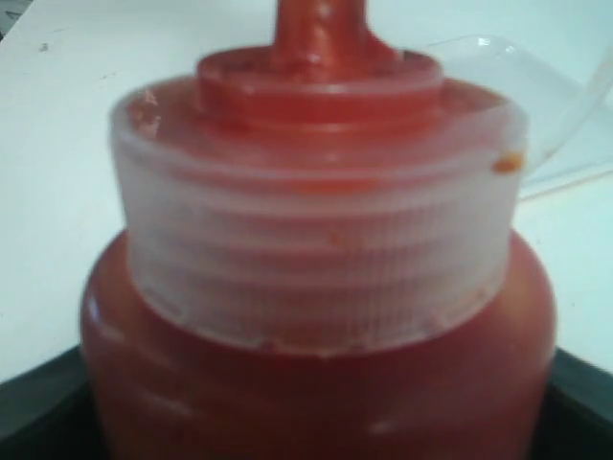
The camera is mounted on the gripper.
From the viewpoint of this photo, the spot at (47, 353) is 242 millimetres away.
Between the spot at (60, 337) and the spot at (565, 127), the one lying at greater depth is the spot at (565, 127).
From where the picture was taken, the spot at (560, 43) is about 438 millimetres away.
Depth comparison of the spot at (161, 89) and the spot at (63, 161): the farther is the spot at (161, 89).
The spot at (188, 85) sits 440 millimetres from the camera.
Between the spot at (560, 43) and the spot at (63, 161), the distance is 440 millimetres.
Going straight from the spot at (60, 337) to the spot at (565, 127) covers 355 millimetres.
